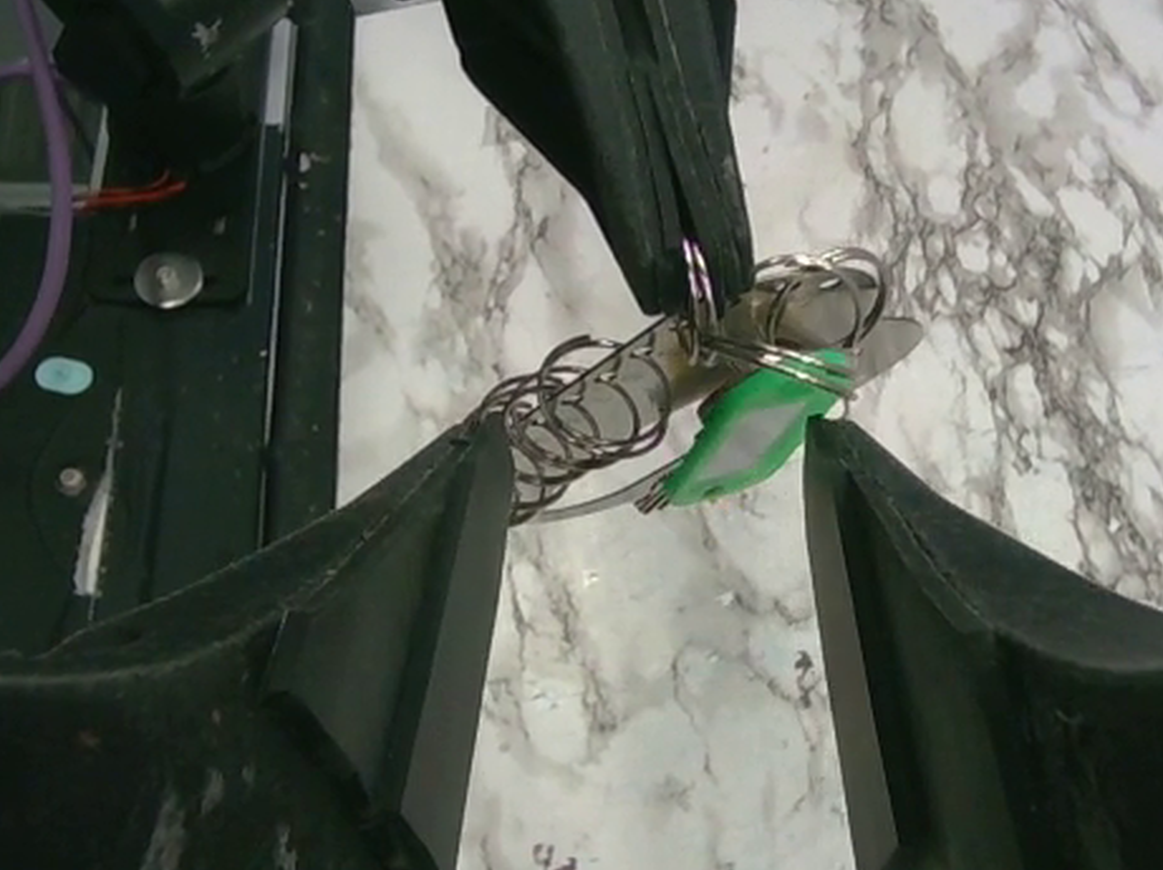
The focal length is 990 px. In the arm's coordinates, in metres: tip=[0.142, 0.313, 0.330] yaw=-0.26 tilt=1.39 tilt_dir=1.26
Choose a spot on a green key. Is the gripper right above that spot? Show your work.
Green key: at (750, 422)
Going straight down, the gripper lands at: (652, 444)
Gap right in the picture ~ 0.014 m
Gap up in the picture ~ 0.003 m
Picture right, in the arm's axes = (cos(yaw), sin(yaw)) = (cos(-0.26), sin(-0.26)) = (0.966, -0.257)
Picture up, in the arm's axes = (-sin(yaw), cos(yaw)) = (0.257, 0.966)
Move = gap right * picture right + gap up * picture up = 0.014 * (0.966, -0.257) + 0.003 * (0.257, 0.966) = (0.014, -0.001) m
New position = tip + move = (0.142, 0.313) + (0.014, -0.001) = (0.156, 0.312) m
Distance to move = sqrt(0.014**2 + (-0.001)**2) = 0.014 m
Lined up (within 0.02 m)? 0.014 < 0.02, so yes
